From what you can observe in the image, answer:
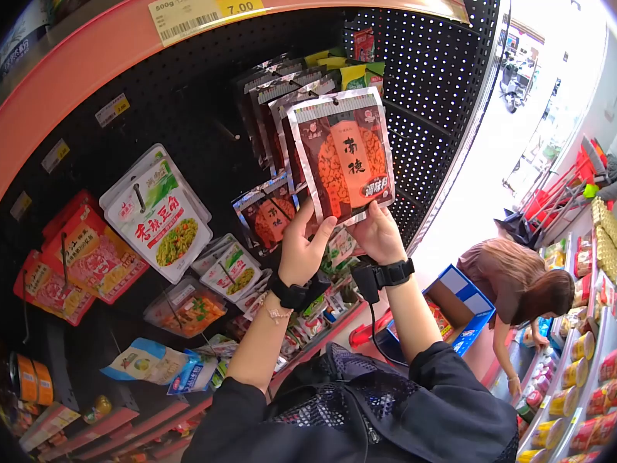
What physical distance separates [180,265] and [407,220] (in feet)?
2.744

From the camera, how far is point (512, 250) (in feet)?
2.664

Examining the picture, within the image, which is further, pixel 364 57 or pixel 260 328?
pixel 364 57

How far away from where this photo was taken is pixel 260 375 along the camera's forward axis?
303mm

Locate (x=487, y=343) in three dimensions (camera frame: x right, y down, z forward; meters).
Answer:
(1.060, 0.663, 0.993)

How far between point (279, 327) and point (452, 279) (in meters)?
1.120

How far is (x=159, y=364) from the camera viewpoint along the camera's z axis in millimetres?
365

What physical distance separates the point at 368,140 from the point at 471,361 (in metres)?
1.635

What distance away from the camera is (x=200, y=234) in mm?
320

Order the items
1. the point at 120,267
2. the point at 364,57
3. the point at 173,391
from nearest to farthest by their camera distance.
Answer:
the point at 120,267
the point at 364,57
the point at 173,391

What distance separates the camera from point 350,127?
0.275 meters

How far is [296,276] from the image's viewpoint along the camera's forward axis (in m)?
0.292

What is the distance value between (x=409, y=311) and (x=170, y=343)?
998mm

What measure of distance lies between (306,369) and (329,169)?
14.68 inches

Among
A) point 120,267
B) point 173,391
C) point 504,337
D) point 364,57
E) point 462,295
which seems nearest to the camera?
point 120,267

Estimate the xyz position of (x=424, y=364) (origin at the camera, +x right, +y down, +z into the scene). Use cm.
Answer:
(17.5, 20.0, 28.5)

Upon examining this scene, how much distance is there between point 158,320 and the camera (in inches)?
14.73

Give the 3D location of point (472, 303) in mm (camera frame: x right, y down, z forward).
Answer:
(561, 249, 644)

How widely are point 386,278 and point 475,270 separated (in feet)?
3.275

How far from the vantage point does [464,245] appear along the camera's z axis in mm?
1587

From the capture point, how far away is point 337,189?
0.292 m

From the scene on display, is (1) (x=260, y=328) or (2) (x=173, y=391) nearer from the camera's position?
(1) (x=260, y=328)
